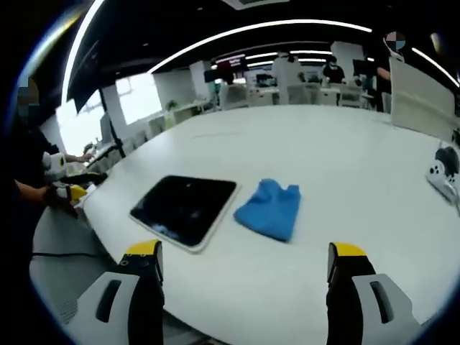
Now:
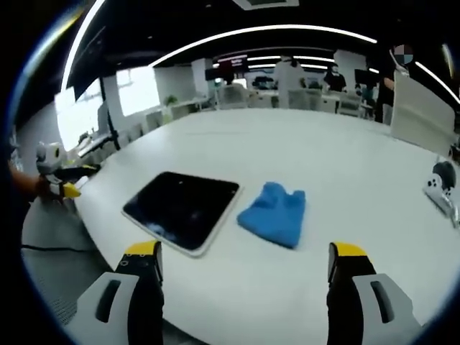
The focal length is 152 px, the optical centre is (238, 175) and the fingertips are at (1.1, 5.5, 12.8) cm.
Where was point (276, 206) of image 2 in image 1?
[271, 201]
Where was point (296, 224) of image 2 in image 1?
[290, 218]
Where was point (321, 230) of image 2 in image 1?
[316, 223]
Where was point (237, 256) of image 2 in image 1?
[234, 250]
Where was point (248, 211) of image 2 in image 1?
[244, 208]
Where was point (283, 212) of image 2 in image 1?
[278, 207]
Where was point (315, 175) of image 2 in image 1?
[312, 168]
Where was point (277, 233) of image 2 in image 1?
[271, 227]
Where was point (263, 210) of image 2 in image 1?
[258, 206]
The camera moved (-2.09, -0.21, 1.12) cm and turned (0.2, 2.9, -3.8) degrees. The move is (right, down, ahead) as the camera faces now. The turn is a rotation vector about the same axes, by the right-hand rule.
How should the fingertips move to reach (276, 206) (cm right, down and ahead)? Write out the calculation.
In image 1: (271, 201)
Lens distortion: small
With the camera's turn undone = (271, 201) rotated by (-0.2, -2.9, 3.8) degrees = (261, 203)
Shift in x = 261 - 276 = -15 px
Pixels from centre = 261 - 238 = 23 px
Depth = (focal length * move right - pixels from centre * move ahead) / shift = (152 * (-2.09) - 23 * 1.12) / (-15) = (-317.68 - 25.76) / (-15) = -343.44 / (-15) = 22.9 cm
Right of the camera ≈ 6.0 cm
Down from the camera ≈ 4.7 cm
From the fingertips = (right, down, depth) - fingertips = (6.0, 4.7, 22.9) - (1.1, 5.5, 12.8) = (4.9, -0.8, 10.1) cm
Would closing now pinch that exact spot? no
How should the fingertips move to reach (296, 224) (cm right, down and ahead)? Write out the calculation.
In image 1: (290, 218)
Lens distortion: too large to triangulate
Estimated depth ≈ 18.9 cm
Right of the camera ≈ 7.9 cm
Down from the camera ≈ 6.7 cm
From the fingertips = (right, down, depth) - fingertips = (7.9, 6.7, 18.9) - (1.1, 5.5, 12.8) = (6.8, 1.2, 6.1) cm
Would closing now pinch that exact spot? no
